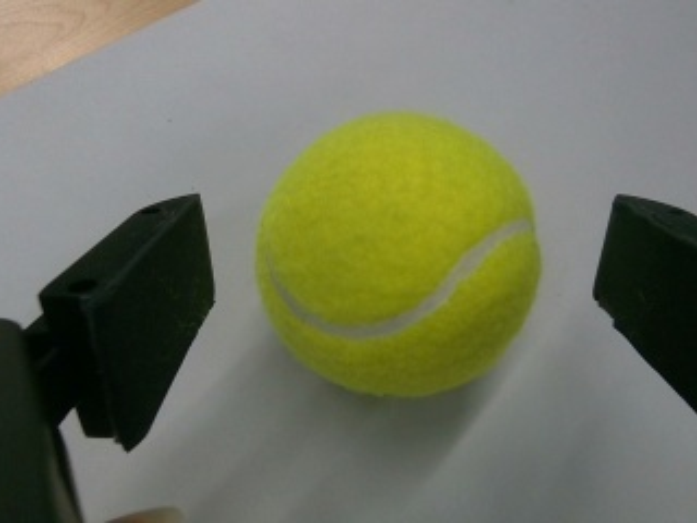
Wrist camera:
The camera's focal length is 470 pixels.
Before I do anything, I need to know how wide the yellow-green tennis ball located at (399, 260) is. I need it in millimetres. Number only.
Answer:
59
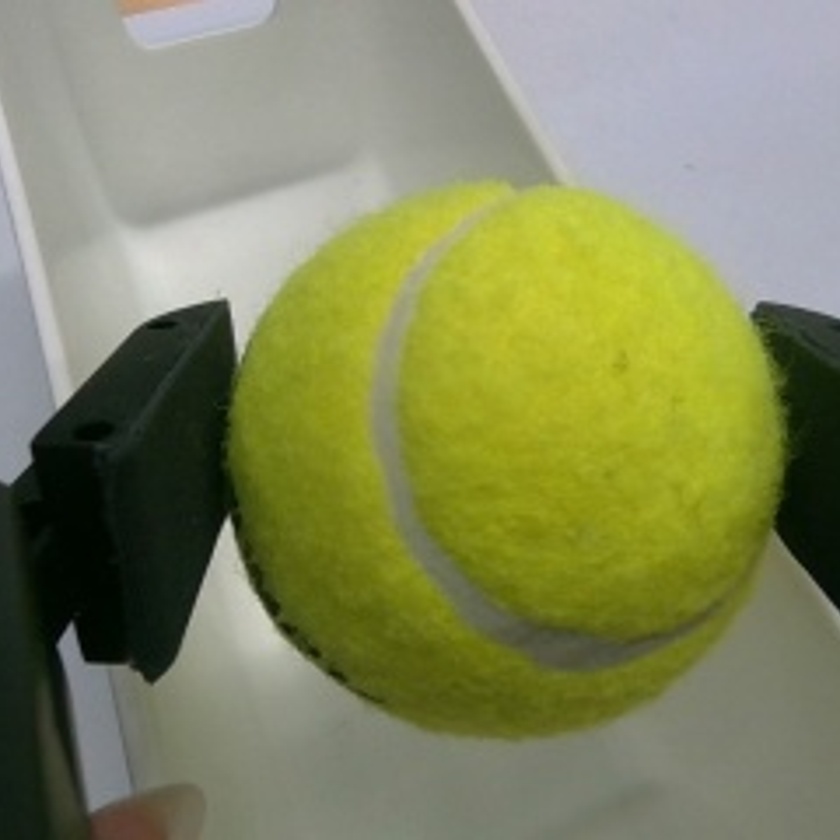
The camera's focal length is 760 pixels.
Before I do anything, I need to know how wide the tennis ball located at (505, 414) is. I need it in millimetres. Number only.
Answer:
54
